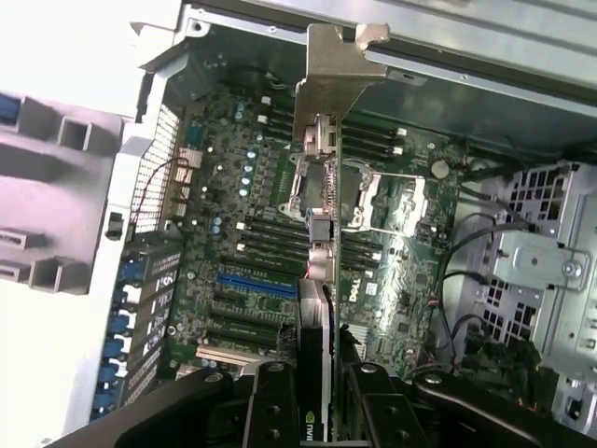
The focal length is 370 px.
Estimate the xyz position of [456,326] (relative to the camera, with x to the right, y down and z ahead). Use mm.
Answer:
(175, 107, 401)

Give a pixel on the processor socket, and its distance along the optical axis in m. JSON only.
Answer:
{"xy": [369, 195], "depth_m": 0.396}

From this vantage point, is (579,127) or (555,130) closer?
(579,127)

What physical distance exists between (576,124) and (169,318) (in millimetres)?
421

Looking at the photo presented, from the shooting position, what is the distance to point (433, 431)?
94 millimetres

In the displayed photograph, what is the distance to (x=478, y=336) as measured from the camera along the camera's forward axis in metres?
0.38

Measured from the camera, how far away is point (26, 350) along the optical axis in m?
0.42

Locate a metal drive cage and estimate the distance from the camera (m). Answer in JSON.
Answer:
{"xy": [549, 272], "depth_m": 0.334}

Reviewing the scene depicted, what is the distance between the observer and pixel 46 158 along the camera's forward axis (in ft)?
1.29

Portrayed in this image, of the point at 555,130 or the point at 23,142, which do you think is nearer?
the point at 555,130

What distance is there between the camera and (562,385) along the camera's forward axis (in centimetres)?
32.6

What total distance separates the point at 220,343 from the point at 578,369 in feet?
1.15

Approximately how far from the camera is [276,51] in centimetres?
27.9

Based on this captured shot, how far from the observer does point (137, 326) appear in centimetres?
30.4

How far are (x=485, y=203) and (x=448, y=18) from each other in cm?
22.1

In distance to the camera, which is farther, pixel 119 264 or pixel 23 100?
pixel 23 100

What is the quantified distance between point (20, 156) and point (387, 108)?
0.36 metres

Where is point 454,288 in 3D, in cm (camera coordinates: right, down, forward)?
(18.4, 7.1, 42.7)

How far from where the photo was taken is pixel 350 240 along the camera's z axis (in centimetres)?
40.5

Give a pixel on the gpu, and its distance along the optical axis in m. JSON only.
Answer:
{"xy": [317, 272], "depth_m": 0.148}
